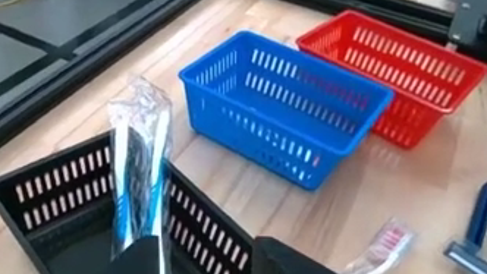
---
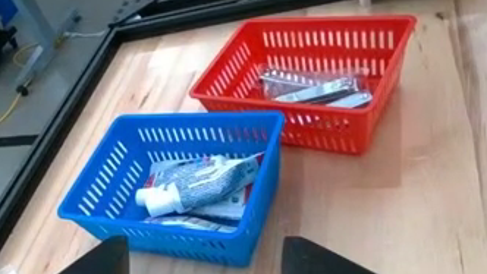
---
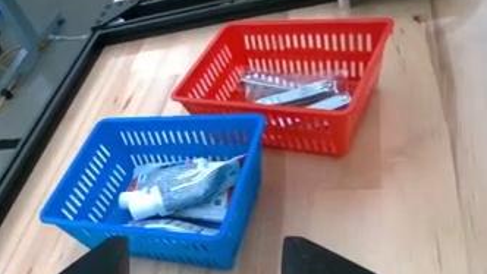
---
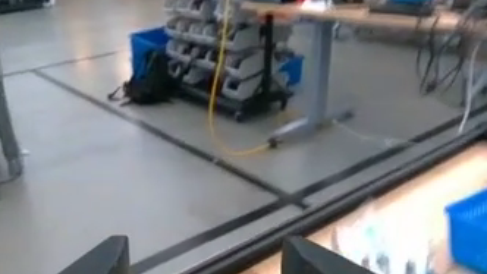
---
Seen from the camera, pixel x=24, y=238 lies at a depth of 2.027 m.
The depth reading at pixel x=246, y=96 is 3.374 m.
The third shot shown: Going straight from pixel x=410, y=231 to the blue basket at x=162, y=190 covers 0.174 m.
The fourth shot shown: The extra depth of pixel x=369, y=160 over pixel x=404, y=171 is 2.139 m.
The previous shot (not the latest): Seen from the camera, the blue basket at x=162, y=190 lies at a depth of 0.361 m.
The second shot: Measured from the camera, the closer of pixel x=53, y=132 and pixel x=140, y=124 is pixel x=140, y=124.
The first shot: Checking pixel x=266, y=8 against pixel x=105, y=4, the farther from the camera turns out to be pixel x=105, y=4.
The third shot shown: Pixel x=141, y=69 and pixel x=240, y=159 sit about 0.264 m from each other.
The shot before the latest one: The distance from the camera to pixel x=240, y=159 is 0.354 m.
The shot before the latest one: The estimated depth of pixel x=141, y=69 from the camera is 0.568 m.
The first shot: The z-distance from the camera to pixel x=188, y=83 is 0.393 m.
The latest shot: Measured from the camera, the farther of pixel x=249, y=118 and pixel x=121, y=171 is pixel x=249, y=118.
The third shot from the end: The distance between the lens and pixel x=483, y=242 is 0.305 m.
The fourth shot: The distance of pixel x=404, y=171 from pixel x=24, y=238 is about 1.867 m.
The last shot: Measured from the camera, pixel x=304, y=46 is 3.907 m away.
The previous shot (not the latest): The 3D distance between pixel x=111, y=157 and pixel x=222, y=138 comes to 0.105 m.
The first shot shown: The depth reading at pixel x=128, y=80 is 0.484 m.
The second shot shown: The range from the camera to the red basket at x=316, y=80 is 0.454 m.
